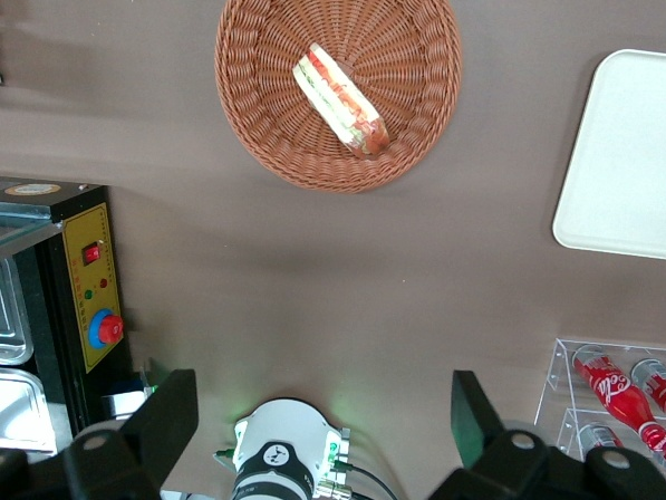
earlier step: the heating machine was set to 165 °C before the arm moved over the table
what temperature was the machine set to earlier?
it was set to 165 °c.
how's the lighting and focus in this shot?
evenly lit, mostly sharp, soft shadows
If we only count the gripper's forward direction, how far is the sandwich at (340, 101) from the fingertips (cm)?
The sandwich at (340, 101) is 34.2 centimeters ahead.
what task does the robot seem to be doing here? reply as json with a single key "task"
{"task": "handling food and drinks, probably moving a wrapped sandwich between a basket, a tray and a heating machine"}
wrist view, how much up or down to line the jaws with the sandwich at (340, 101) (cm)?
It's 14.9 centimeters up.
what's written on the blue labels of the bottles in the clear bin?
the bottle labels are red, not blue, and the most readable one says coca-cola in white script.
